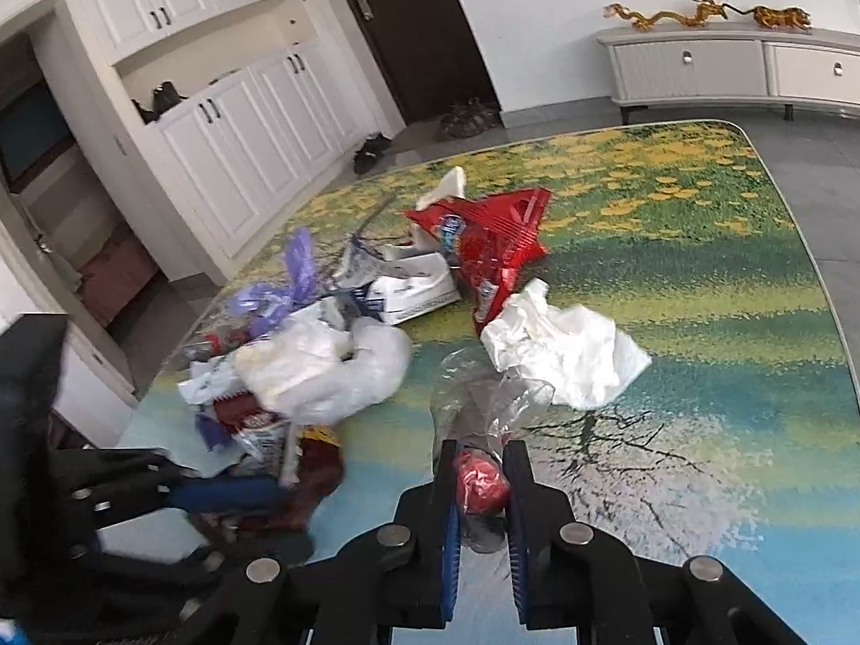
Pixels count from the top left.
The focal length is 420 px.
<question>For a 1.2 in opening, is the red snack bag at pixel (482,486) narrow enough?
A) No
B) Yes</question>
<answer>B</answer>
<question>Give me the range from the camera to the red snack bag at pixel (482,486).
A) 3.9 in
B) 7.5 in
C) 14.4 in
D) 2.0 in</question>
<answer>A</answer>
